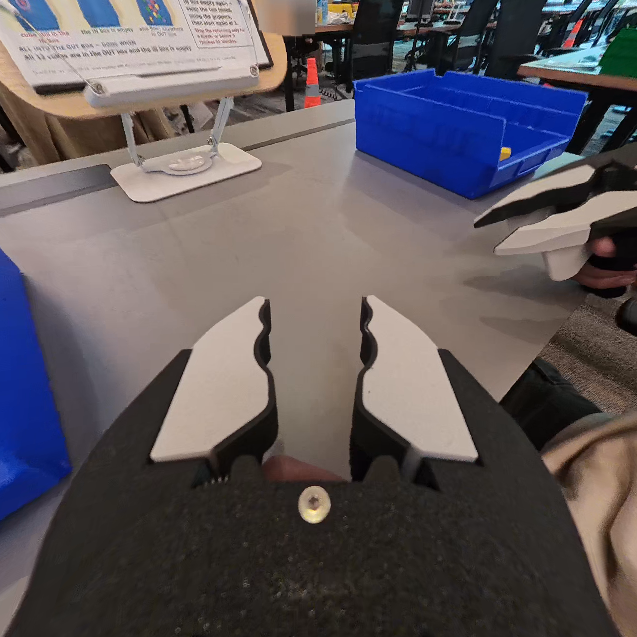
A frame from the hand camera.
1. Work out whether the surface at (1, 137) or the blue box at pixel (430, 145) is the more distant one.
The surface at (1, 137).
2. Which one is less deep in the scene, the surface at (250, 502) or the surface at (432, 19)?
The surface at (250, 502).
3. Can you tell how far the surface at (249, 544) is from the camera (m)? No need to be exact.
Approx. 0.04 m.
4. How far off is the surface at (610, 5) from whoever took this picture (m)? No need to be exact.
Approx. 3.94 m.
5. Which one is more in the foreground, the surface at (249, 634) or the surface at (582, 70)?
The surface at (249, 634).
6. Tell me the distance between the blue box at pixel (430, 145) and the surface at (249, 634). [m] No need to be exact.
Approx. 0.51 m.
